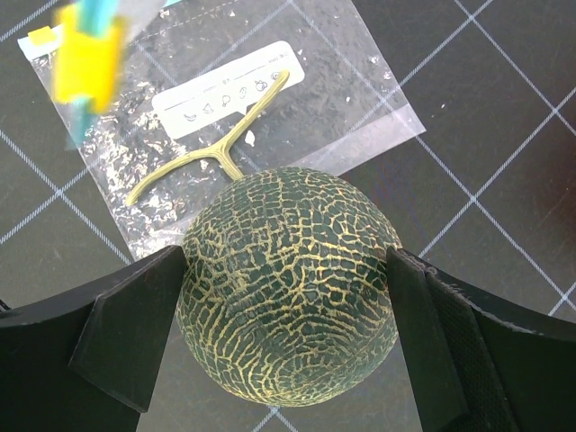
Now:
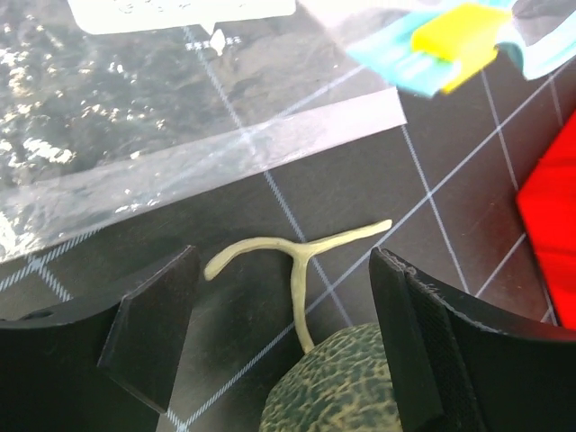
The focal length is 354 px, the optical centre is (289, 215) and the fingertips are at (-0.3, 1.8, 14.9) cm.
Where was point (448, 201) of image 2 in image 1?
[500, 199]
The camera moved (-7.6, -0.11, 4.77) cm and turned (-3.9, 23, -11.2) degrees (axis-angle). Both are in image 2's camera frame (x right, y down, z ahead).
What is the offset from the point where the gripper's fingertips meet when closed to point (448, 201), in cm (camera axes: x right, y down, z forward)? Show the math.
In image 1: (500, 199)
Lens distortion: small
With the camera's turn undone = (500, 199) rotated by (3.9, -23, 11.2) degrees = (340, 201)
Parallax in x = 340 - 448 = -108 px
Pixels from centre = 340 - 289 = 51 px
Depth = (focal length * move right - pixels from centre * move ahead) / parallax = (354 * (-7.6) - 51 * 4.77) / (-108) = (-2690.4 - 243.27) / (-108) = -2933.67 / (-108) = 27.2 cm
Right of the camera = (x - centre x) * depth / focal length = (448 - 289) * 27.2 / 354 = 12.2 cm
Down from the camera = (y - centre y) * depth / focal length = (201 - 215) * 27.2 / 354 = -1.1 cm
Offset = (right, down, depth) - fingertips = (12.2, -1.1, 27.2) - (-0.3, 1.8, 14.9) = (12.5, -2.9, 12.3) cm
Between the fingers? no
